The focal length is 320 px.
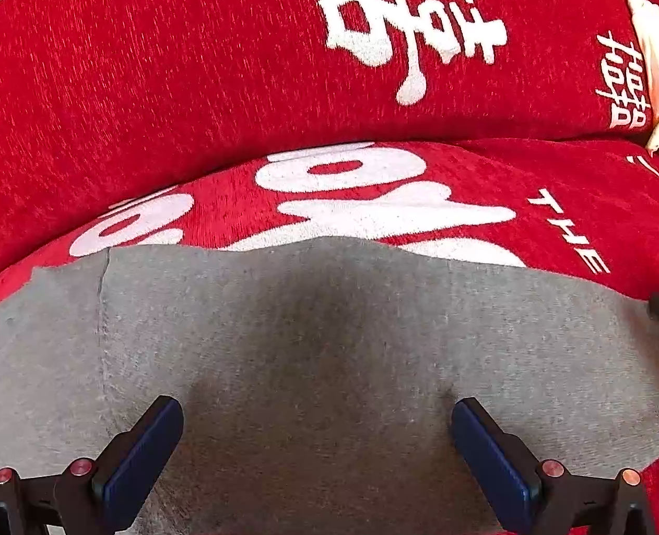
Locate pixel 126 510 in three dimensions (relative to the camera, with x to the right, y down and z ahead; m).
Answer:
(-0.052, 0.061, 0.052)

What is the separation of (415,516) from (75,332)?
207 mm

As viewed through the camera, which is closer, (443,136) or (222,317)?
(222,317)

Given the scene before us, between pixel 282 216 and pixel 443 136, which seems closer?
pixel 282 216

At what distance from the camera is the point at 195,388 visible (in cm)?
12.2

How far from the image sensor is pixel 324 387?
0.12 m

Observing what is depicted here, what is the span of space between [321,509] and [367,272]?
0.10 meters

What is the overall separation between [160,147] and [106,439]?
0.22 m

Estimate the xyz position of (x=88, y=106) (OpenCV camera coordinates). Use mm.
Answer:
(-183, -133, 176)

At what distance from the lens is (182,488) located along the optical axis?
92 mm

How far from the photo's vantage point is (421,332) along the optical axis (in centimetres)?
13.3

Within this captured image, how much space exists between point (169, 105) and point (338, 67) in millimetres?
131

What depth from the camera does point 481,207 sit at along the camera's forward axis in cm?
21.5

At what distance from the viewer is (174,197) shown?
0.26 m

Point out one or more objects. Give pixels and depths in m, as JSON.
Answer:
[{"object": "grey sock", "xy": [312, 367], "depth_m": 0.124}, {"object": "red backrest cushion", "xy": [155, 80], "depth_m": 0.184}]

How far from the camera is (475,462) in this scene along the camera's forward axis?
0.263 ft

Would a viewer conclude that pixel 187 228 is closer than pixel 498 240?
No

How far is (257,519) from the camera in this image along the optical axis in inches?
3.39
